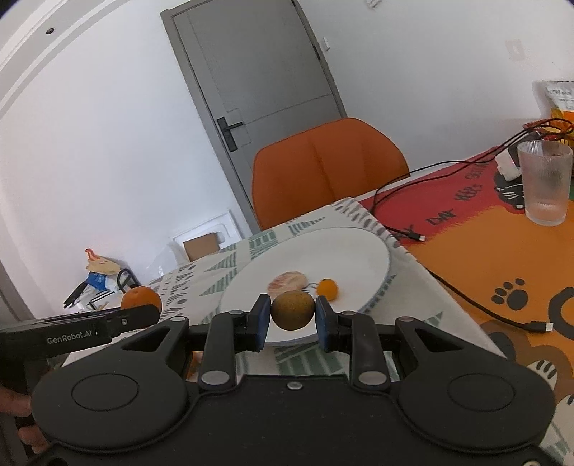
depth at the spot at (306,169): 800 millimetres.
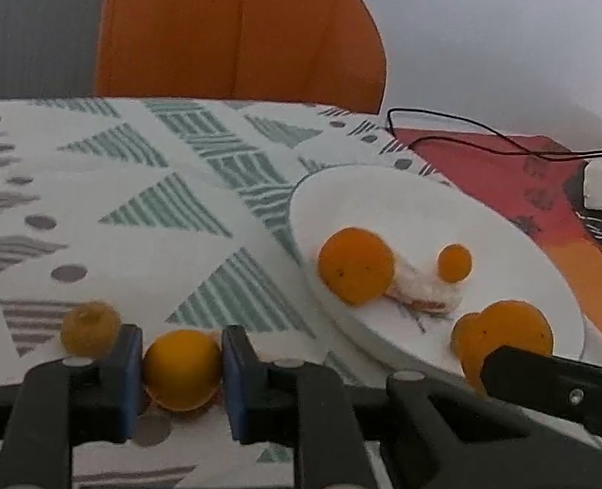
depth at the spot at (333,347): 287 millimetres.
